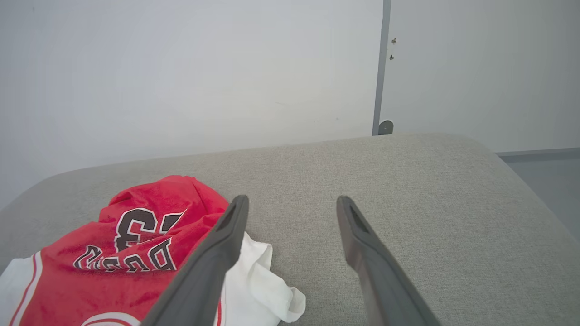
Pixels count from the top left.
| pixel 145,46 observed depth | 51.2 centimetres |
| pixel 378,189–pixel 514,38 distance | 59.2 centimetres |
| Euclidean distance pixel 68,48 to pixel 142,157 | 33.5 centimetres |
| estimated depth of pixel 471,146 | 40.3 centimetres |
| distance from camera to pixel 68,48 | 51.2 centimetres |
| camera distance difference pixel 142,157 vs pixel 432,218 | 42.6 centimetres |
